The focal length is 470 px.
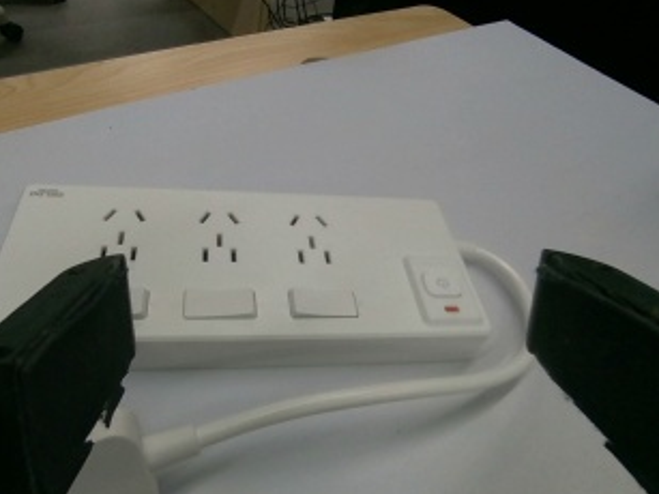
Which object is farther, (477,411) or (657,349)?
(477,411)

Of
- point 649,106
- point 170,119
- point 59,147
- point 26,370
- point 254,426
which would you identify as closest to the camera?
point 26,370

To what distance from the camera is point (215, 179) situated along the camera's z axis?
0.27 m

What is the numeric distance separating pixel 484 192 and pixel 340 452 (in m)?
0.20

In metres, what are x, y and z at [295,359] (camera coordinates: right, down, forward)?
(-0.015, 0.049, 0.200)

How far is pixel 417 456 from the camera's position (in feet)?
0.63

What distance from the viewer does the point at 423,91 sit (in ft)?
1.30

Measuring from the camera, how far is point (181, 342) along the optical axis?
0.18 meters

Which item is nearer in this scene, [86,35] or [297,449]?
[297,449]

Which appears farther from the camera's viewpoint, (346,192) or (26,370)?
(346,192)

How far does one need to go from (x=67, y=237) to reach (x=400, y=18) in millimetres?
474

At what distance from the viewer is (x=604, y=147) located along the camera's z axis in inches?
15.61

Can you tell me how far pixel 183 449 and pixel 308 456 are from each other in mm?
54

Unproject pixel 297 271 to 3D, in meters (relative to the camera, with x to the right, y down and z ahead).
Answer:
(-0.015, 0.011, 0.210)

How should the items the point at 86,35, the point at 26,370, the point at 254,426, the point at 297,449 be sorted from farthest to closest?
the point at 86,35 > the point at 297,449 > the point at 254,426 > the point at 26,370

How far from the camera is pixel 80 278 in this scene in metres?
0.08

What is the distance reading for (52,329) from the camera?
63mm

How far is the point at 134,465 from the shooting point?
13.9 cm

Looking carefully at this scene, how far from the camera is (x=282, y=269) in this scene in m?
0.21

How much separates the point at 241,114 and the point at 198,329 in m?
0.19

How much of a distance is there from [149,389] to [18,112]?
245mm

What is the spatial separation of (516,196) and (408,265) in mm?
139

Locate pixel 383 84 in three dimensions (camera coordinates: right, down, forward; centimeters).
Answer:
(4.3, -13.4, 39.1)
